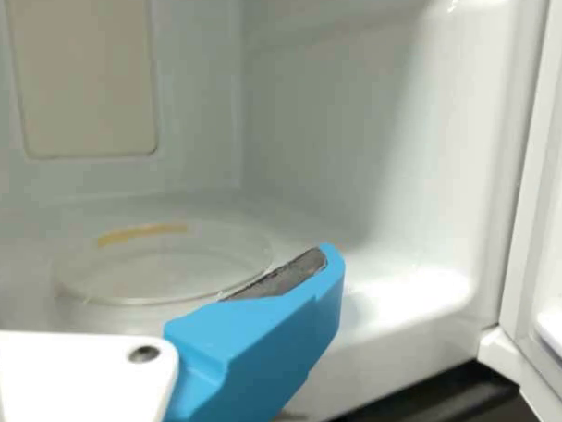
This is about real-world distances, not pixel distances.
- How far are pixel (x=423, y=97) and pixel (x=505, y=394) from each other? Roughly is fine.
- 14 cm
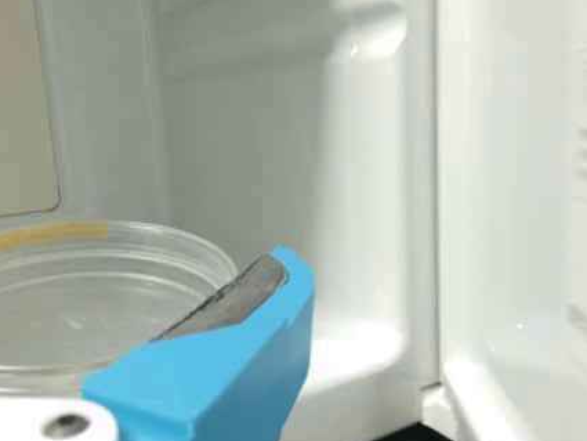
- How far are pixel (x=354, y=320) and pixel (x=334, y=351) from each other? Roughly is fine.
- 2 cm
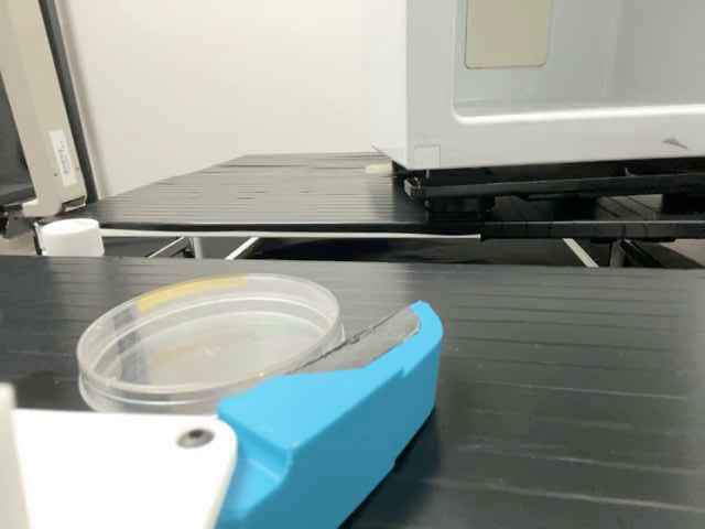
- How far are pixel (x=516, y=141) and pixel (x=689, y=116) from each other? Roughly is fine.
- 9 cm
